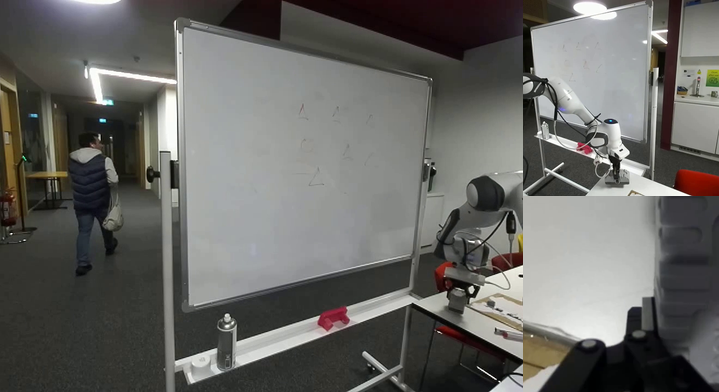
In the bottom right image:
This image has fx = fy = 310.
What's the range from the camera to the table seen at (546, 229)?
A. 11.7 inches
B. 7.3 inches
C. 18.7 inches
B
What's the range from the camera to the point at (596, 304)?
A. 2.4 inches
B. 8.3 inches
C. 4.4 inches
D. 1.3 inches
B
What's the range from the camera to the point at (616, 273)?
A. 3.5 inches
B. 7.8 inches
B
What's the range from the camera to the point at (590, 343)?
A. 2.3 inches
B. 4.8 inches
B
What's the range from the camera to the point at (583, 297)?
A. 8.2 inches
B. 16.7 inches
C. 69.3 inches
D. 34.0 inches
A
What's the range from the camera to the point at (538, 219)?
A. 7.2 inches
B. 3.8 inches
A
